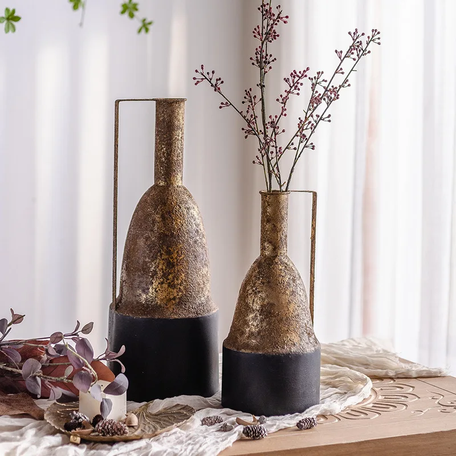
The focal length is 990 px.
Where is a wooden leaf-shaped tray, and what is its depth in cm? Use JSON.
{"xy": [134, 432], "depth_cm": 126.9}
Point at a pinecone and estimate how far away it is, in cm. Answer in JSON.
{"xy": [111, 428], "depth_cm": 126.2}
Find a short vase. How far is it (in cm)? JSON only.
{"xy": [271, 328], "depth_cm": 134.7}
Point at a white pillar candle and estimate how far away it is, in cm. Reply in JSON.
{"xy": [94, 404], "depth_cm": 128.9}
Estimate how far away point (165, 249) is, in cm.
142.2
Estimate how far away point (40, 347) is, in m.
1.439
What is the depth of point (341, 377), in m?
1.544
